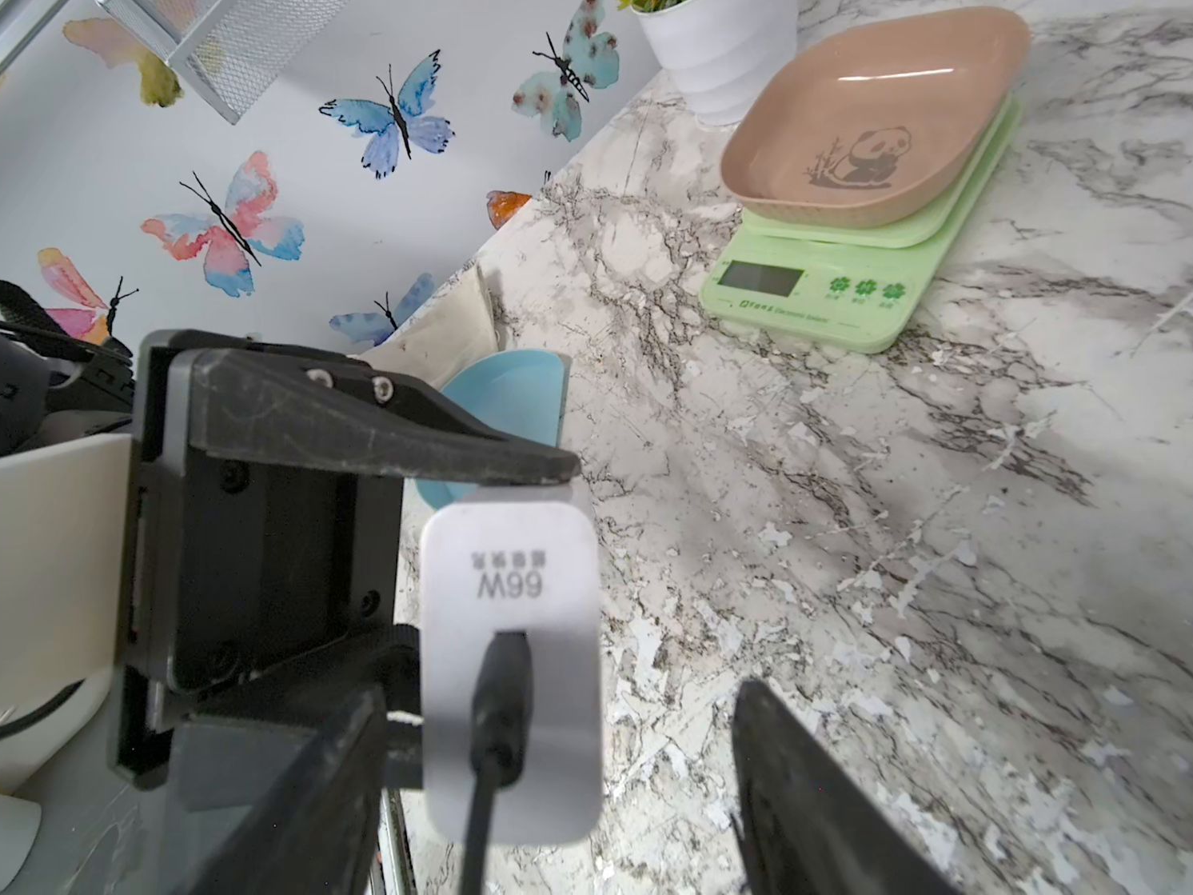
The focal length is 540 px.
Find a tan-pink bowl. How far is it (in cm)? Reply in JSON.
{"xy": [856, 137], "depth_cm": 34.8}
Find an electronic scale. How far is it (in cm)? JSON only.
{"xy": [819, 283], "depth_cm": 32.8}
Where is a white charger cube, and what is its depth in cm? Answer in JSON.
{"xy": [510, 546], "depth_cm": 8.3}
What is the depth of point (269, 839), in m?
0.06
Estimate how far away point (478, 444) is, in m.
0.10
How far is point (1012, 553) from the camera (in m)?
0.23
